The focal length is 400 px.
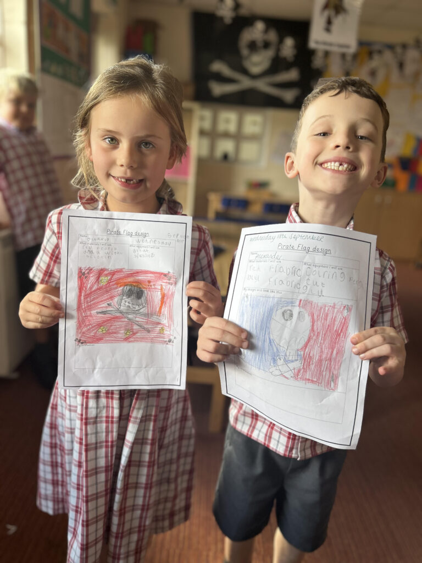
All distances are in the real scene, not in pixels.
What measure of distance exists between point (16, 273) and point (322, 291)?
168 centimetres

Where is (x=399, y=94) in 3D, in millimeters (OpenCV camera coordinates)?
(2300, -2280, 4898)

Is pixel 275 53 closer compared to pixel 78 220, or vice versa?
pixel 78 220

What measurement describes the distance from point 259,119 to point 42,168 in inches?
153

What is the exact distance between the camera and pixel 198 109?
182 inches

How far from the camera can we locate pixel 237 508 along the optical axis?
82cm

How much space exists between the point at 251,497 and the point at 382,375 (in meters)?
0.37

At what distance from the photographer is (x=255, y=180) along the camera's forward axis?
5.39 metres

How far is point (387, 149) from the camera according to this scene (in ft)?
16.3

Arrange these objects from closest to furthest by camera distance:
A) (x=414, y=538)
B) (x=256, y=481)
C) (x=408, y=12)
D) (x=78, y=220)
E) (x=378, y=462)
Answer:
(x=78, y=220) → (x=256, y=481) → (x=414, y=538) → (x=378, y=462) → (x=408, y=12)

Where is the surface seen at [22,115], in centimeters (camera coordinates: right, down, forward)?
(-85, -75, 181)

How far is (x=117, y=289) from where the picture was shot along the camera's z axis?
68 cm

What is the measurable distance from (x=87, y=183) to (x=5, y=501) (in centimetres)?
103

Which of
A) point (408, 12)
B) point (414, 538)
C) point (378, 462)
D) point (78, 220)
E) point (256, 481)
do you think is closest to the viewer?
point (78, 220)

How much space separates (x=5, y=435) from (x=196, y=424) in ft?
2.45

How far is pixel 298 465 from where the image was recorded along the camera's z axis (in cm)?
76

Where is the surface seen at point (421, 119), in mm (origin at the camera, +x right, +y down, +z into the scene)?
(2598, -1995, 4941)

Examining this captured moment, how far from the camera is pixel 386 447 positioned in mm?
1562

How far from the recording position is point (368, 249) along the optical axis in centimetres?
61

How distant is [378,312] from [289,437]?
0.28 metres

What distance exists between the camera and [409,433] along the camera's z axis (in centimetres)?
160

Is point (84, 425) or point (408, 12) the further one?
point (408, 12)
